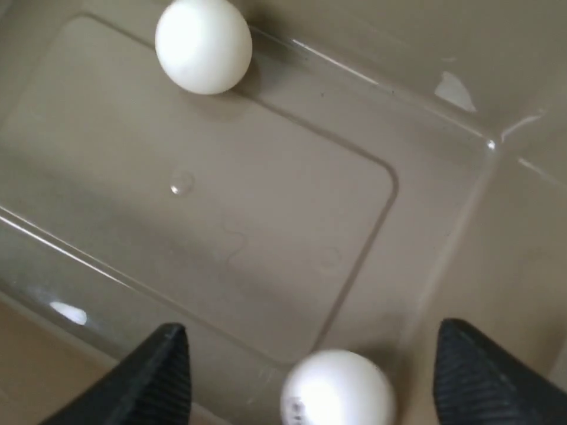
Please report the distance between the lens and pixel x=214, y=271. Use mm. ~226 mm
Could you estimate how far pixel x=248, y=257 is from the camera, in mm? ~226 mm
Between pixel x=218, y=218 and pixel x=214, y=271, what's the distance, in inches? ~0.9 in
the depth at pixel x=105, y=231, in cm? ~23.3 cm
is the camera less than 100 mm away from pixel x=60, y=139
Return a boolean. false
